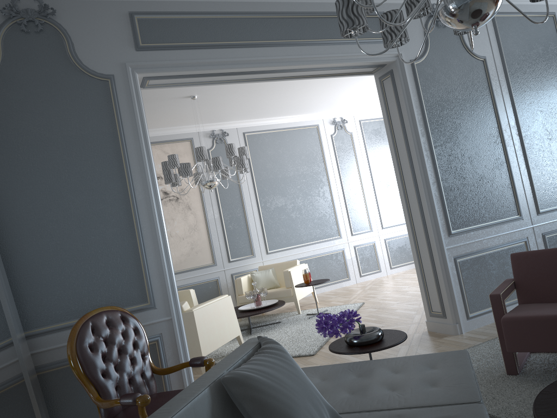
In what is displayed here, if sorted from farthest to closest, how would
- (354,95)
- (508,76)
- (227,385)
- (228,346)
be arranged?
(354,95) → (228,346) → (508,76) → (227,385)

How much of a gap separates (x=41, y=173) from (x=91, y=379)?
3.86 feet

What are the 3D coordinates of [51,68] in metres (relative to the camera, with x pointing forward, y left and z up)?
(2.83, 1.33, 0.78)

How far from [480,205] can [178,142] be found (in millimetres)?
4262

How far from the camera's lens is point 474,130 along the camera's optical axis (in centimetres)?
403

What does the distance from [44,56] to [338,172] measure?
5.42 metres

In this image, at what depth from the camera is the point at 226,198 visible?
694 cm

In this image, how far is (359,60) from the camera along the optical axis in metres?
3.69

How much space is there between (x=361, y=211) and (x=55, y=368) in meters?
5.80

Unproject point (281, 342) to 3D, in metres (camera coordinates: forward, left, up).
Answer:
(4.56, -0.03, -1.34)

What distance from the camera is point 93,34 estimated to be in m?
2.95

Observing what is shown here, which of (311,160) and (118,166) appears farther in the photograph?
(311,160)

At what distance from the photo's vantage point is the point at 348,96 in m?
6.92

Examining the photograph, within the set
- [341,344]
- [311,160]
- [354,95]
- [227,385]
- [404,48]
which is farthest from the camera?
[311,160]

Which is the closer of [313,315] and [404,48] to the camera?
[404,48]

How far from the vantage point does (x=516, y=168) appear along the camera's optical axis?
13.6 feet

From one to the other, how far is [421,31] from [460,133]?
90 centimetres

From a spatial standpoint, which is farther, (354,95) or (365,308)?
(354,95)

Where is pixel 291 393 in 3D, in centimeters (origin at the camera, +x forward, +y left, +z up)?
(142, -4, -57)

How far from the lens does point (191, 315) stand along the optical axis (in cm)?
395

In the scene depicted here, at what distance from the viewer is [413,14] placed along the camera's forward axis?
1.90 meters

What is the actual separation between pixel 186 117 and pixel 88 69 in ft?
11.4

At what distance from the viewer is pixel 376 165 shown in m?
8.00
